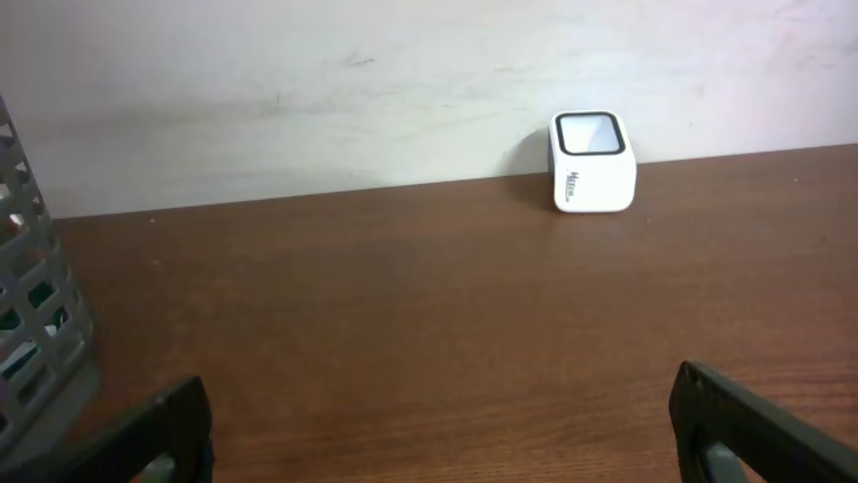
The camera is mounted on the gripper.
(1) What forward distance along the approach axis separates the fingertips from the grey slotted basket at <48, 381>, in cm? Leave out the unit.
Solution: 13.9
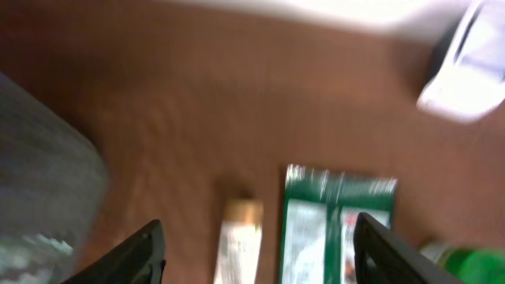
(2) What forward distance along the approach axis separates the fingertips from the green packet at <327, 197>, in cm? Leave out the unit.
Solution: 20.3
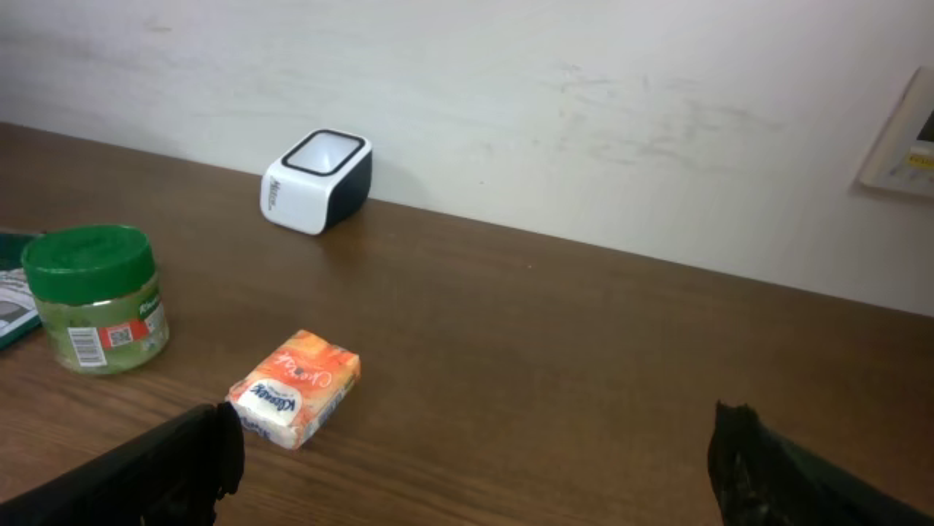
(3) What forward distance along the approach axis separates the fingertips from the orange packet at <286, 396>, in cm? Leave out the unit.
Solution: 15.8
